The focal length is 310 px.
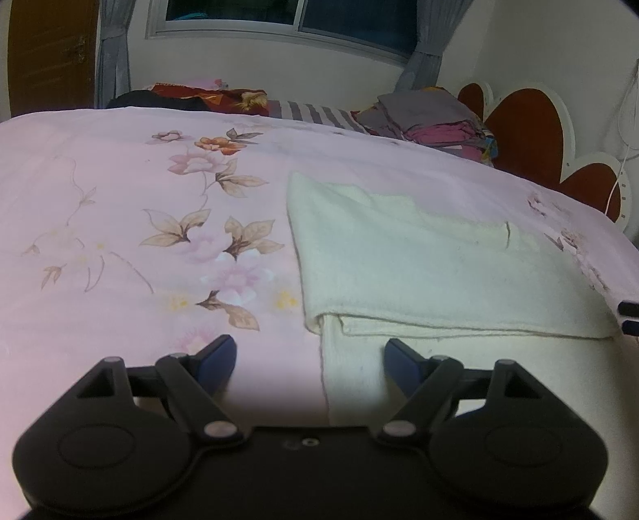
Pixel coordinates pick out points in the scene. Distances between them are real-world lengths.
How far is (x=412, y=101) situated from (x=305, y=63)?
65.3 centimetres

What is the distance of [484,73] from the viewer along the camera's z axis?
144.6 cm

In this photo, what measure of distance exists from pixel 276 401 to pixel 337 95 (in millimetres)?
1864

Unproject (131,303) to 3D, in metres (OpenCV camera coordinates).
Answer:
(-0.105, 0.024, 0.145)

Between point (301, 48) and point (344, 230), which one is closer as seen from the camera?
point (344, 230)

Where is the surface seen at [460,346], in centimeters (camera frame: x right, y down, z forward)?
(9.1, 5.5, 17.6)

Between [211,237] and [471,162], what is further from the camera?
[471,162]

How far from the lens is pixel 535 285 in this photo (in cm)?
25.7

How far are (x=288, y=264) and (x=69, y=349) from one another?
0.146 m

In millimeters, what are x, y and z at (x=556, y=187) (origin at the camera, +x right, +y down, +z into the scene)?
(1055, -333, 1015)

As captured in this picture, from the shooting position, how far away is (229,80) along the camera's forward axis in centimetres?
148.4

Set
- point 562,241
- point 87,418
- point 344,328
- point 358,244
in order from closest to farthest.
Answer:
point 87,418
point 344,328
point 358,244
point 562,241

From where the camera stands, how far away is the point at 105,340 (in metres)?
0.124

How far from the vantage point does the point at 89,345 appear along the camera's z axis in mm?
118

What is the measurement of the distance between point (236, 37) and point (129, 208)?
170.1 cm

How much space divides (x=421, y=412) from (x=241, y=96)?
130.5cm

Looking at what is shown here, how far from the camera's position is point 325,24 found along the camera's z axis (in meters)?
1.386

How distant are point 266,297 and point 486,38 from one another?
222.3 cm

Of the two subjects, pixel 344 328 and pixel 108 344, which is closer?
pixel 108 344

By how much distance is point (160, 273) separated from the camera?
16.7cm

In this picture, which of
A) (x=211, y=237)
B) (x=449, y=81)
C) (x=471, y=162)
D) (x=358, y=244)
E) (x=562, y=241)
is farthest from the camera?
(x=449, y=81)

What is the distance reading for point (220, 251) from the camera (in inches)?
7.66

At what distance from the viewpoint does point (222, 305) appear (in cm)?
16.2
